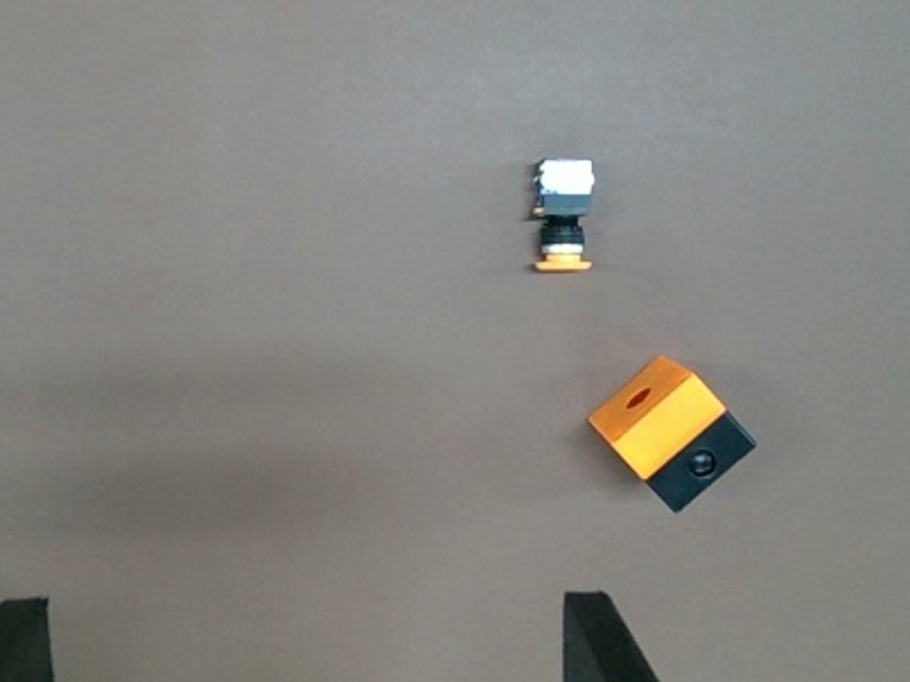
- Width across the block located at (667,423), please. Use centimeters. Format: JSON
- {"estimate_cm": 9.1}
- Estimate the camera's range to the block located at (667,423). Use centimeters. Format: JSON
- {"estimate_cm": 57.2}
